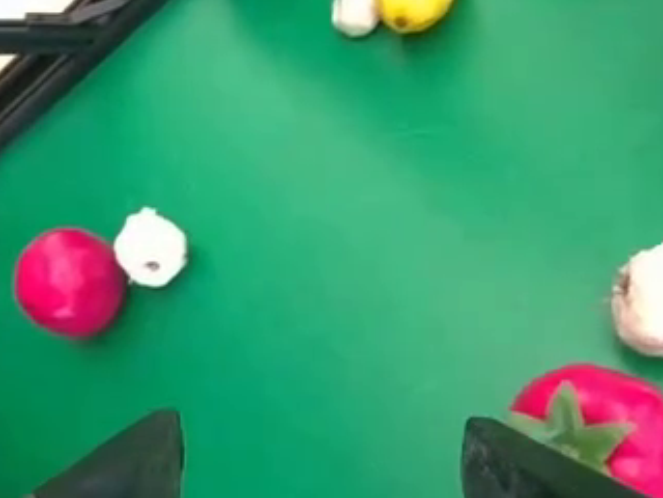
Operator: How far must I push the gripper forward so the fingertips line up with the white garlic bulb near x=150, y=245?
Robot: Approximately 30.3 centimeters.
Operator: how far is the red tomato near x=597, y=411 away from the gripper tips
Robot: Approximately 15.8 centimeters.
Operator: What left-right shift would put the TCP in line with the white garlic bulb near x=150, y=245?
Robot: 8.1 centimeters left.
